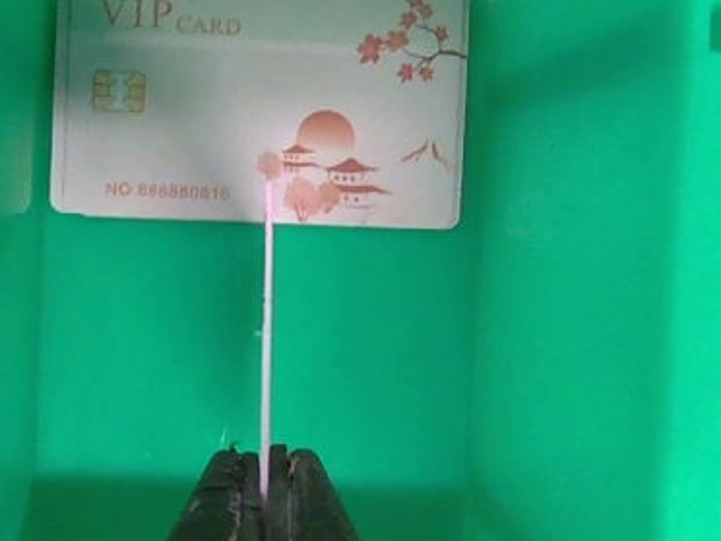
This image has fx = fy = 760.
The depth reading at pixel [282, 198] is 16.7 cm.
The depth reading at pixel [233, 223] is 16.8 cm.
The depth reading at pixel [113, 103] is 15.8 cm.
